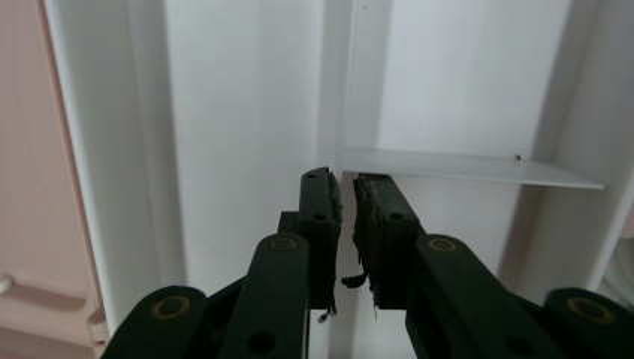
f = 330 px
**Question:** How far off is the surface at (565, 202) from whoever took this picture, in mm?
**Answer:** It's 105 mm away.

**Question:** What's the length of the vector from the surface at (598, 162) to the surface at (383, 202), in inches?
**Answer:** That's roughly 2.6 in.

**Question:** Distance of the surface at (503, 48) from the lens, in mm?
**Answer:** The surface at (503, 48) sits about 101 mm away.

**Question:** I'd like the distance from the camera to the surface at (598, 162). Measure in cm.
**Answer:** Around 9.3 cm.

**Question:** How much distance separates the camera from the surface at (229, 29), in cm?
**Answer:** 10.8 cm from the camera.

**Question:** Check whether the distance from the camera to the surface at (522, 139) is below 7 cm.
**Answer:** Nope.

